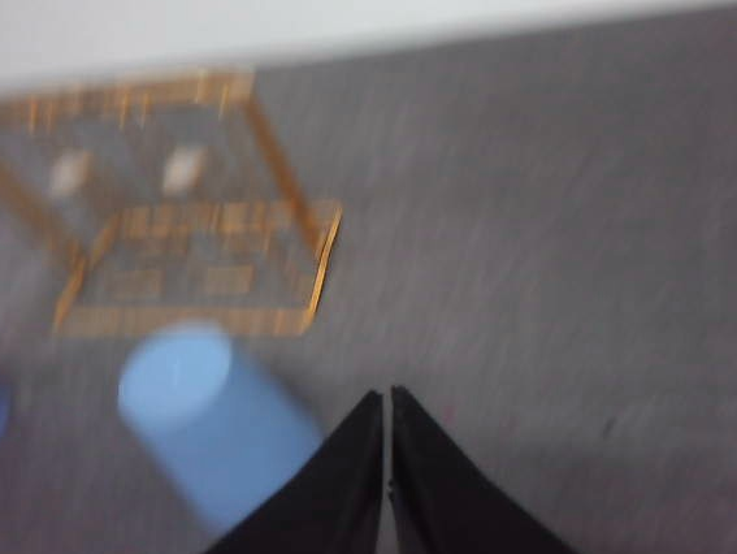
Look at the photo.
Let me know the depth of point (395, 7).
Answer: Point (395, 7) sits about 69.6 cm away.
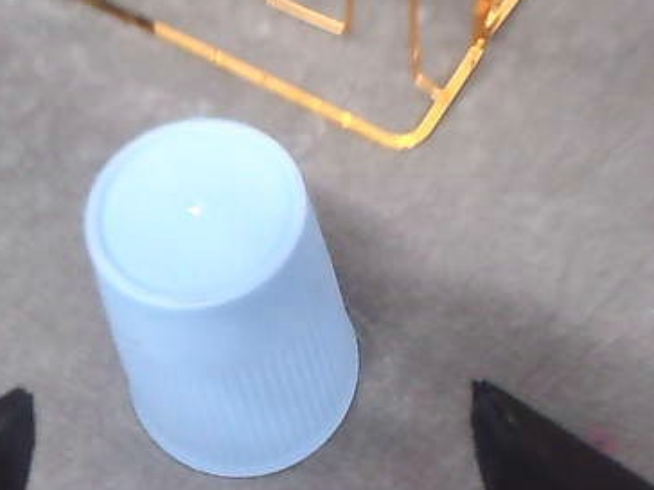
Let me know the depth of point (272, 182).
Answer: Point (272, 182) sits about 20.5 cm away.
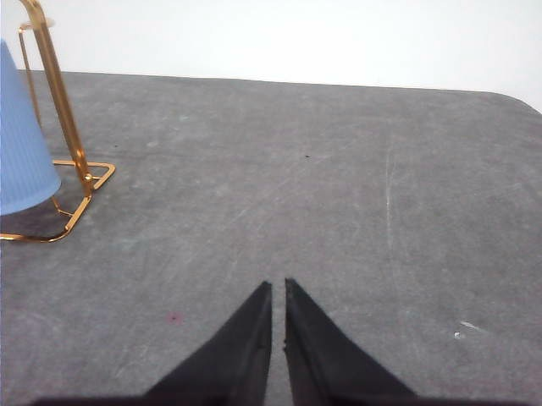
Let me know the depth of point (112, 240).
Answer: Point (112, 240) sits about 31.2 cm away.
